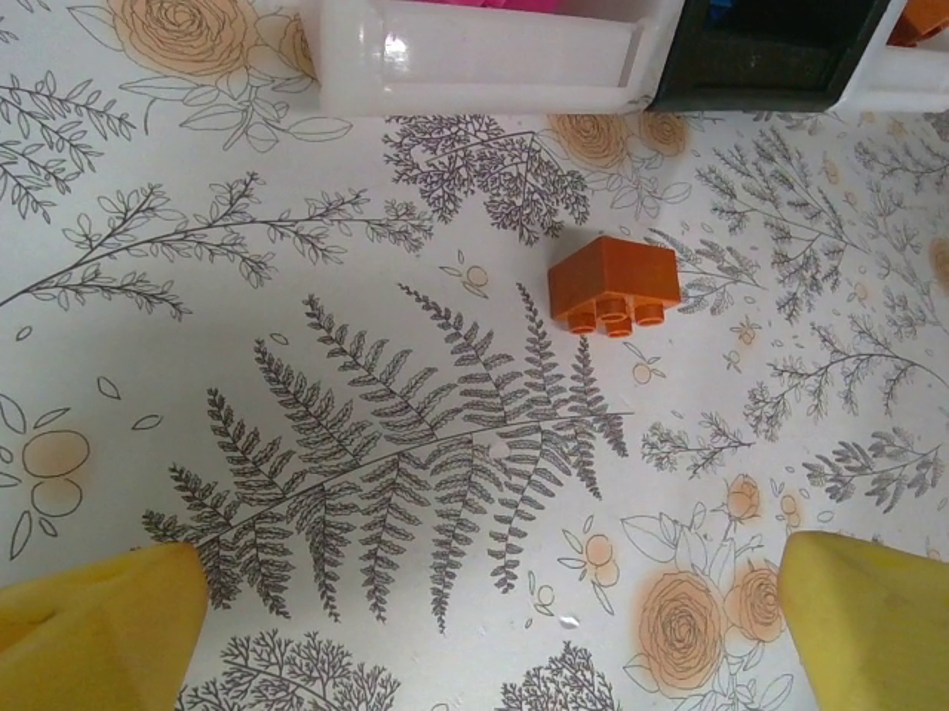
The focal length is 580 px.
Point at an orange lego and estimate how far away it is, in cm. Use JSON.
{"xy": [617, 282], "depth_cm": 18.0}
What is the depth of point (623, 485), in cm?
20.2
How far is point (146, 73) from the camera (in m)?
0.162
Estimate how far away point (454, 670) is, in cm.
16.2
